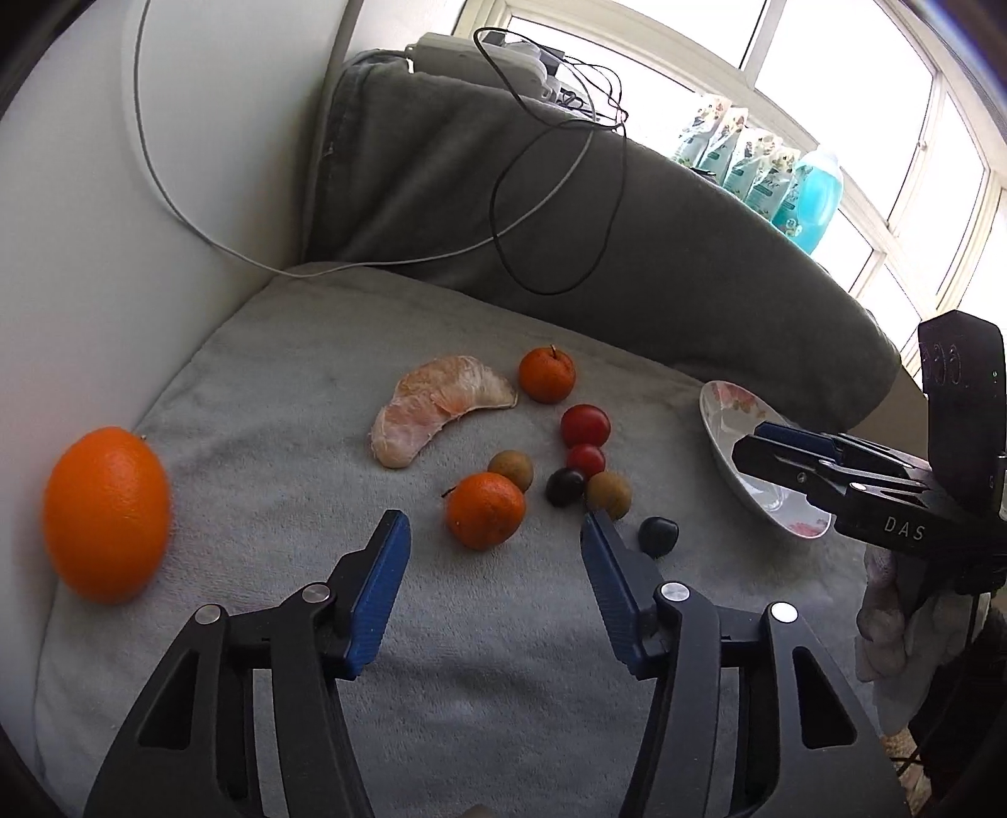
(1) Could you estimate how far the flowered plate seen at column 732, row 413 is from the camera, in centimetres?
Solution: 33.0 cm.
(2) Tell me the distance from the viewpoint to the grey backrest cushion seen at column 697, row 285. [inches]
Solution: 13.3 in.
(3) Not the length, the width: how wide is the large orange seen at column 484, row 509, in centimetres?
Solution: 3.6 cm.
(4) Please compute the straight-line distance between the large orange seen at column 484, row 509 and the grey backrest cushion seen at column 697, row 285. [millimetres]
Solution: 322 mm.
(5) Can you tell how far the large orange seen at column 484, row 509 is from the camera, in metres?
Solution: 0.166 m.
